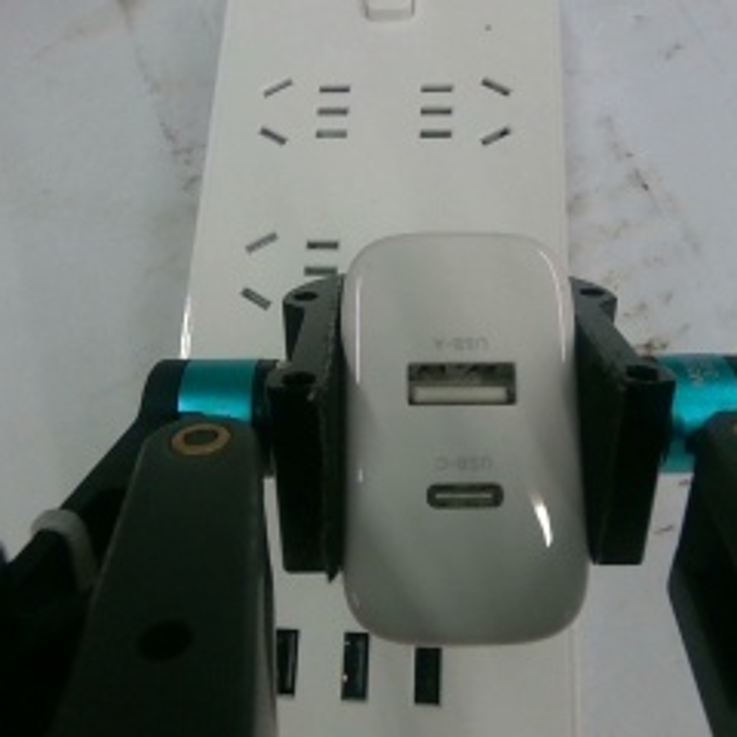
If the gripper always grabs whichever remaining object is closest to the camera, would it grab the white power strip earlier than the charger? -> no
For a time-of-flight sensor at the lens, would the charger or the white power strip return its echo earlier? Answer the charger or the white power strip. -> the charger
